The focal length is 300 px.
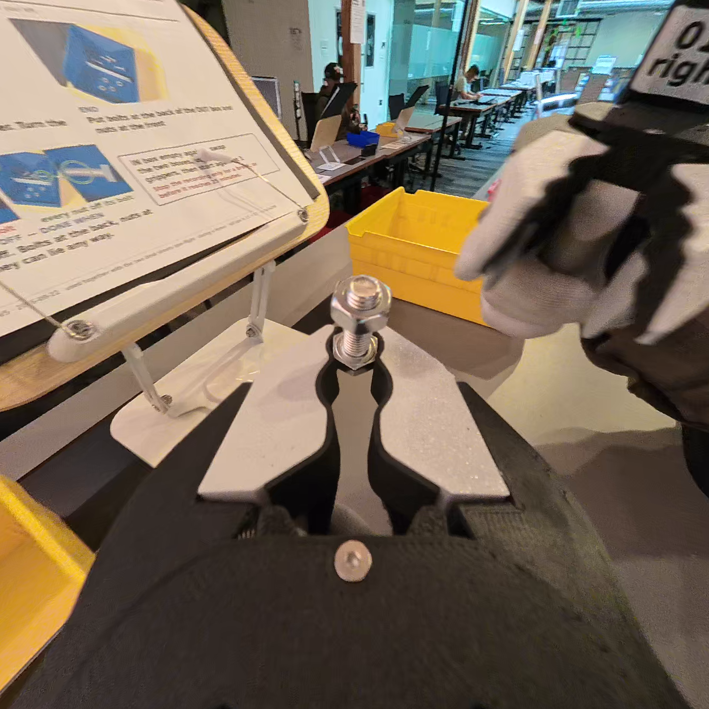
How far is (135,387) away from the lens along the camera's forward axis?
357mm

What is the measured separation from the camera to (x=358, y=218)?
454 millimetres

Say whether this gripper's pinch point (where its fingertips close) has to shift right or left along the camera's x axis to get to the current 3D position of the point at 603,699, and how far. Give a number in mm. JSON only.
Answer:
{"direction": "right", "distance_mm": 30}

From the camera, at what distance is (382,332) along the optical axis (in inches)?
4.65

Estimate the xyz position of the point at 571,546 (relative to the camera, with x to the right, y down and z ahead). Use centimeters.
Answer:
(4.0, 3.5, 5.4)

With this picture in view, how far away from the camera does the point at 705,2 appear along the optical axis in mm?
121

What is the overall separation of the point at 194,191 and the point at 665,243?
278 millimetres

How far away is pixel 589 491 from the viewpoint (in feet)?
0.896

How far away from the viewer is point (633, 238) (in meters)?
0.134

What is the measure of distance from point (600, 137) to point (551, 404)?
28.3 centimetres

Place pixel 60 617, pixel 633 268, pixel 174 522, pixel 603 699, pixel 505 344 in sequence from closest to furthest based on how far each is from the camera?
1. pixel 603 699
2. pixel 174 522
3. pixel 633 268
4. pixel 60 617
5. pixel 505 344

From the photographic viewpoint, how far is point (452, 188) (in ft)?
13.586

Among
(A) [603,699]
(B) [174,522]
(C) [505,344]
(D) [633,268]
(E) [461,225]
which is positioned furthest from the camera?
(E) [461,225]

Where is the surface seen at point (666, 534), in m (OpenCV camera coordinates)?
(0.262, 0.151, 0.250)

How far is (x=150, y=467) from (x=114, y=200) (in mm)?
233

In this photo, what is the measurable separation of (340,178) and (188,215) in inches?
99.06

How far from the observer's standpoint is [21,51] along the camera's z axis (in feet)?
0.613

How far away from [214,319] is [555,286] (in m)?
0.431

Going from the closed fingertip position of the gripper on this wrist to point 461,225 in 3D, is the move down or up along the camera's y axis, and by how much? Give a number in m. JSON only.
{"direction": "up", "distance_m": 0.226}

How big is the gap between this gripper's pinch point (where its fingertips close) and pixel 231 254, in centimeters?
13.4

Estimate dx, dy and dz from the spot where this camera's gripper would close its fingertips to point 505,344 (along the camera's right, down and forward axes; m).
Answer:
(0.209, -0.004, 0.270)

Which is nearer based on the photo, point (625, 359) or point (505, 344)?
point (625, 359)

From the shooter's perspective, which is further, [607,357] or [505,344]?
[505,344]

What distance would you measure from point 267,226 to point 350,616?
0.260m

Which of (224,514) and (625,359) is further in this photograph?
(625,359)

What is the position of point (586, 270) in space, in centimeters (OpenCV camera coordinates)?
(11.9, -4.3, 15.3)

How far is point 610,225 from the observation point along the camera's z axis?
5.57 inches
